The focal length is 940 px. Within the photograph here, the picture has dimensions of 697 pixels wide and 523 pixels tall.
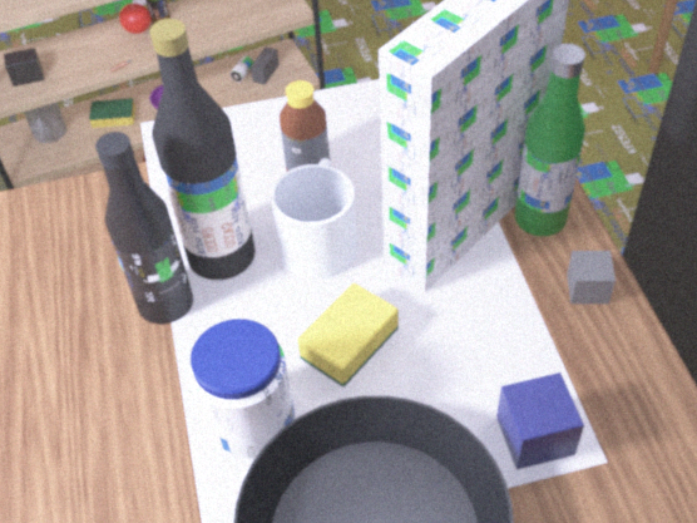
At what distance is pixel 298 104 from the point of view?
103.1 centimetres

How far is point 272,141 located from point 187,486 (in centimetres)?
46.0

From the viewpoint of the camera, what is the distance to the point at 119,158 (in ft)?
2.723

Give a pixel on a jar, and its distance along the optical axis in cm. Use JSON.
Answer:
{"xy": [241, 385], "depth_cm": 80.1}

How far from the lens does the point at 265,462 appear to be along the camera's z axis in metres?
0.845

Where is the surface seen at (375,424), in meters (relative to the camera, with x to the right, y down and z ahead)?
(0.025, 0.154, 0.883)

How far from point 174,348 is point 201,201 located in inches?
6.24

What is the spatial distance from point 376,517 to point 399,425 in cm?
8.8

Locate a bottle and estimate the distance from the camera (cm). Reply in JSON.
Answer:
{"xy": [552, 148], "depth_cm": 94.4}

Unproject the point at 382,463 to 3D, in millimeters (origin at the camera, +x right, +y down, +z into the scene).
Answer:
(32, 189, 875)

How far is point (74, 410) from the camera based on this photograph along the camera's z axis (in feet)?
3.064

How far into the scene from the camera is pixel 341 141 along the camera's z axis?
115.8cm

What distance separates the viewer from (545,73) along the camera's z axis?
3.122 ft

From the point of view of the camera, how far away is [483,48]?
2.690ft

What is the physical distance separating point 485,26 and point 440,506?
42.8cm

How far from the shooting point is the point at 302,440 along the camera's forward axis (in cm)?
86.9

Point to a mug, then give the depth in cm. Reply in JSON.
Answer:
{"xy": [310, 205], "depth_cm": 105.0}
